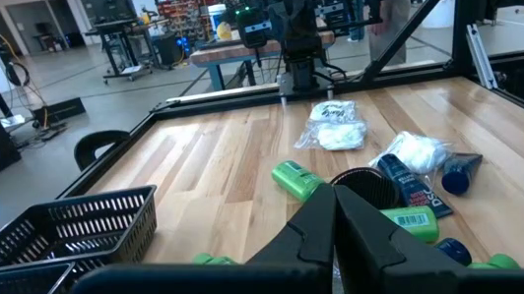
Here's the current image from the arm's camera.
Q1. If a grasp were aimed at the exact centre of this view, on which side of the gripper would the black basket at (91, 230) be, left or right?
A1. Left

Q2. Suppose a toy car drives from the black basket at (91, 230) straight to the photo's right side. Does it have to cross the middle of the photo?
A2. Yes

